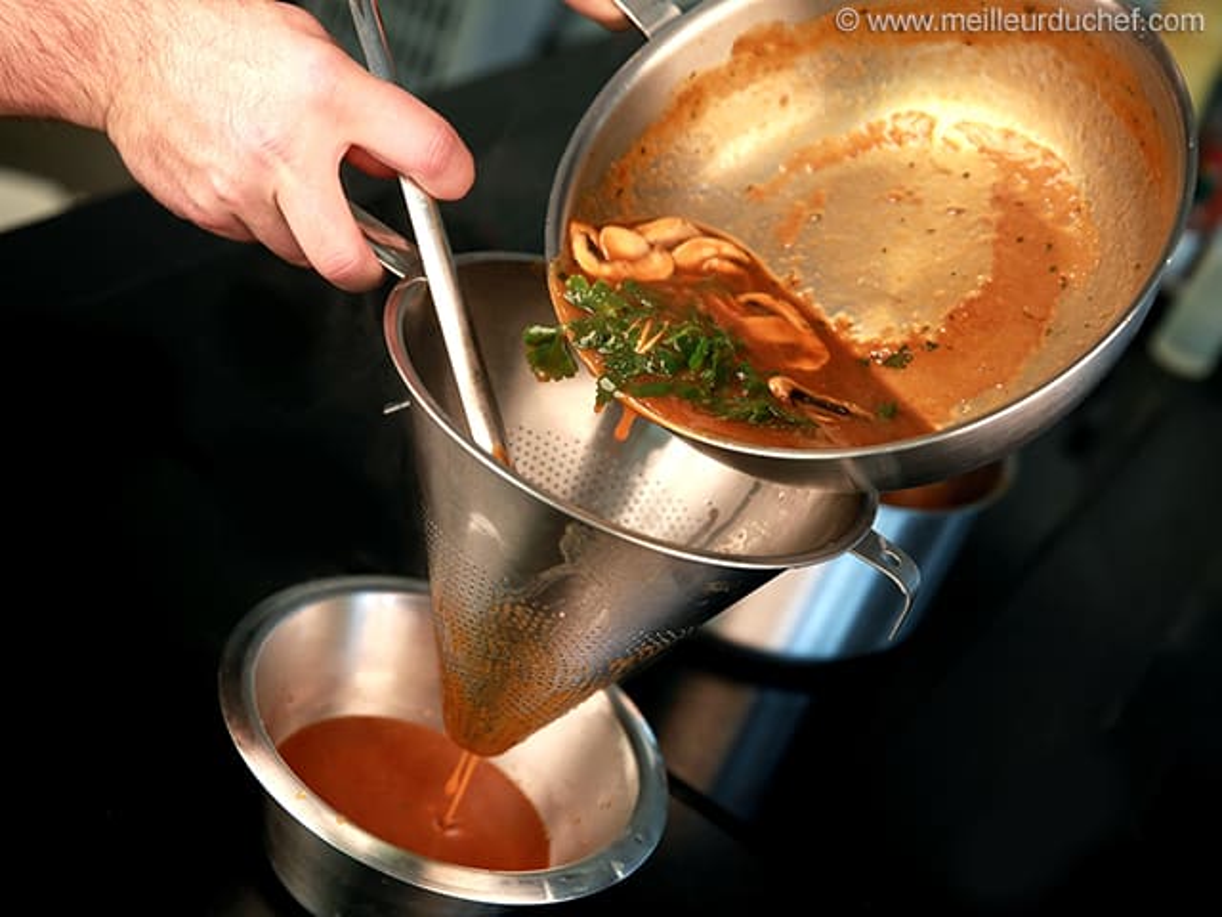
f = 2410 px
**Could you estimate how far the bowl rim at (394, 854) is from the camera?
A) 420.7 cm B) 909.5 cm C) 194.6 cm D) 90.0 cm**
D)

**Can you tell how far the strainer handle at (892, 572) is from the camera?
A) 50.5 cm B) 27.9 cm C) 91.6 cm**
C)

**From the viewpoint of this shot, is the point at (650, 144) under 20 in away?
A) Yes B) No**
B)

